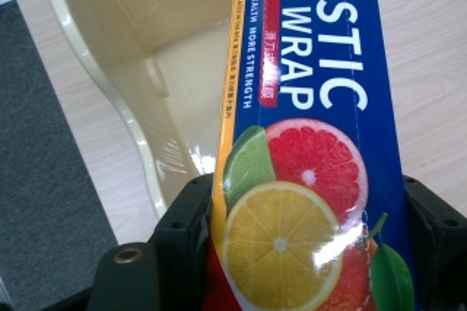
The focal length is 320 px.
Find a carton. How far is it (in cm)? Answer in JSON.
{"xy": [310, 281], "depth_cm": 7.9}
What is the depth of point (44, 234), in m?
1.033
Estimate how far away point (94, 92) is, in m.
0.406
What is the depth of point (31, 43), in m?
1.072
